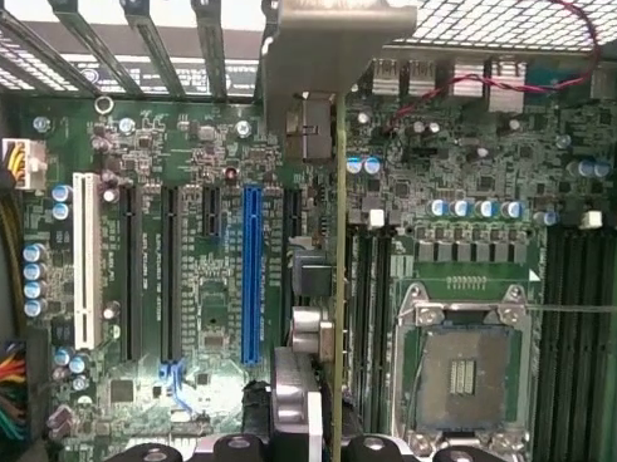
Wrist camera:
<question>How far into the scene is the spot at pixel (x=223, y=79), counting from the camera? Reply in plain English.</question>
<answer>Its depth is about 22 cm.</answer>
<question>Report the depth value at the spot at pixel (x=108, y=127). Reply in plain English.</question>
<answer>24 cm or so.</answer>
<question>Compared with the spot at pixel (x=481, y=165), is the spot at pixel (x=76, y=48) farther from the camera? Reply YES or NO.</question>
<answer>NO</answer>
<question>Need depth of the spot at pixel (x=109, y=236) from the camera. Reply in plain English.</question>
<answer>Estimated at 24 cm.</answer>
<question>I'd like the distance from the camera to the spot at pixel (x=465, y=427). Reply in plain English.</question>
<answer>Estimated at 27 cm.</answer>
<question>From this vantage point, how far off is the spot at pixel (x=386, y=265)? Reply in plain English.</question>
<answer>It's 26 cm away.</answer>
